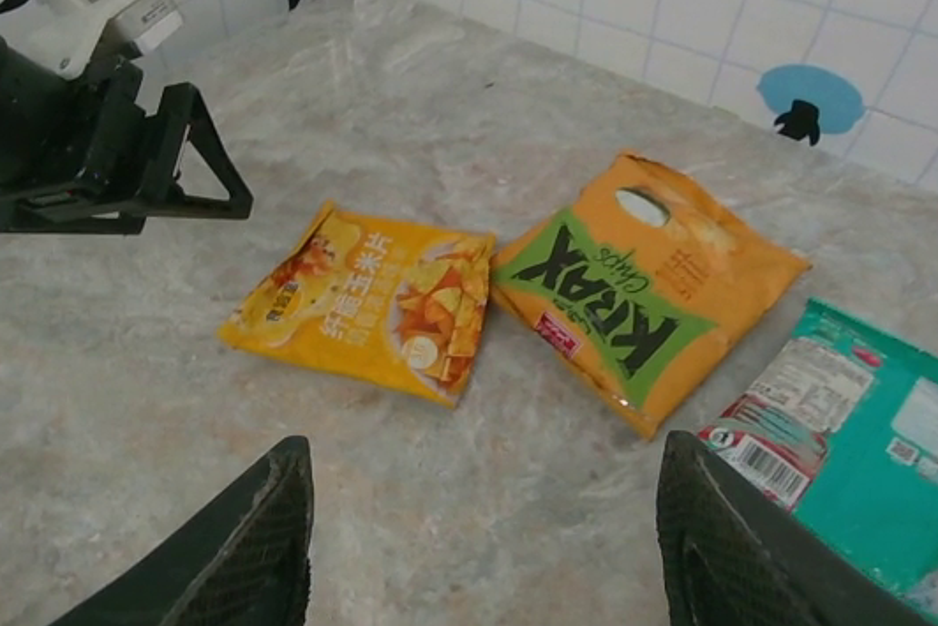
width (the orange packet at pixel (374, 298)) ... 14 cm
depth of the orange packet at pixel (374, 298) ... 44 cm
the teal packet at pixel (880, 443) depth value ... 35 cm
